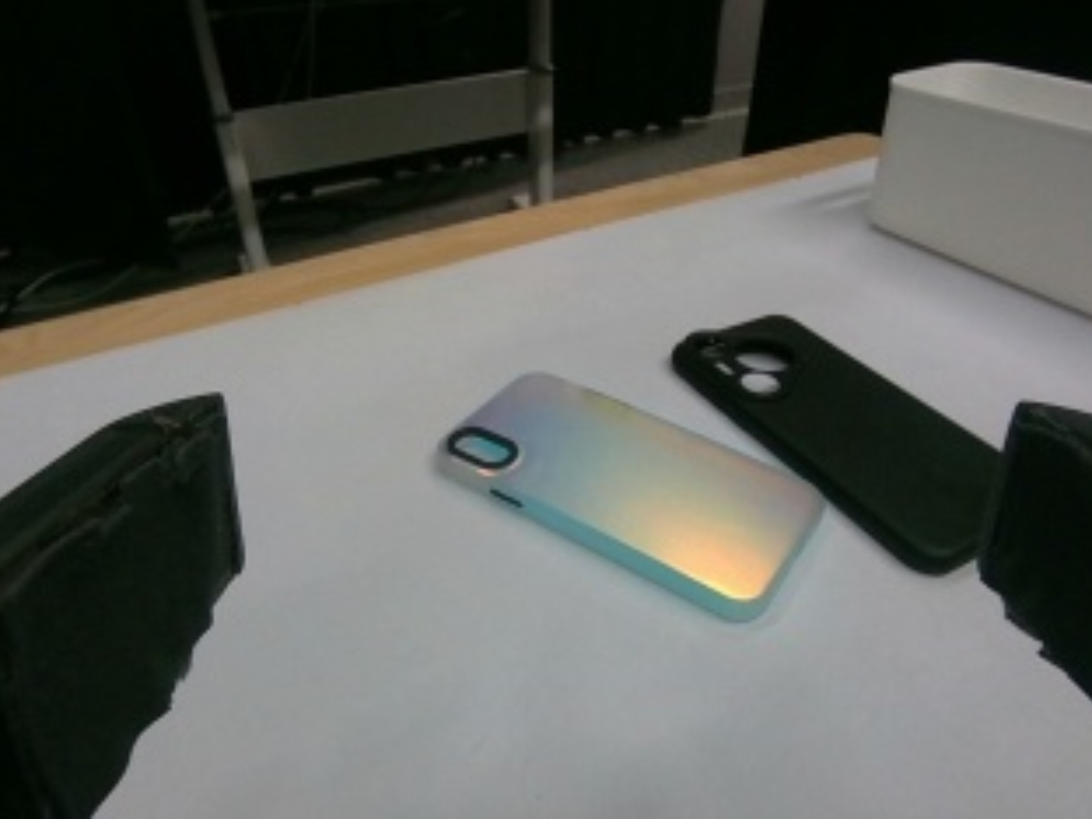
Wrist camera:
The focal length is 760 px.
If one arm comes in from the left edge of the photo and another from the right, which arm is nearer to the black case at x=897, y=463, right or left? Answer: Right.
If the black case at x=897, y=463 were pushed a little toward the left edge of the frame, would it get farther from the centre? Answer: No.
